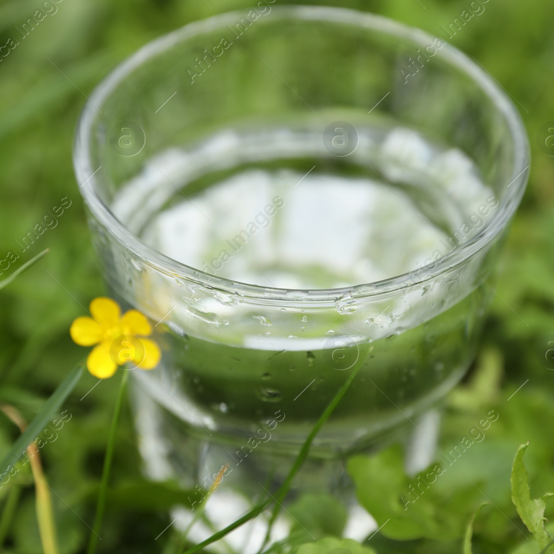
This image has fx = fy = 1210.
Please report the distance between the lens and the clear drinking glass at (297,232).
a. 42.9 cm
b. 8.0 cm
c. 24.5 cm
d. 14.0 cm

c

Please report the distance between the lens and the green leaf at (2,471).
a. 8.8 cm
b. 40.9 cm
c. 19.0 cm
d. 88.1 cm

c

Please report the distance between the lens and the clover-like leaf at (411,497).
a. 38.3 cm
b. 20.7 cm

b

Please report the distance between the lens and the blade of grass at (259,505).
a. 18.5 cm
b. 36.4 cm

a

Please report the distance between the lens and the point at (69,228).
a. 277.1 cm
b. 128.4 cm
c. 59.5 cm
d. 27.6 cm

d

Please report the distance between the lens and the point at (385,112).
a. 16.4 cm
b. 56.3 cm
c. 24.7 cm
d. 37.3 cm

c

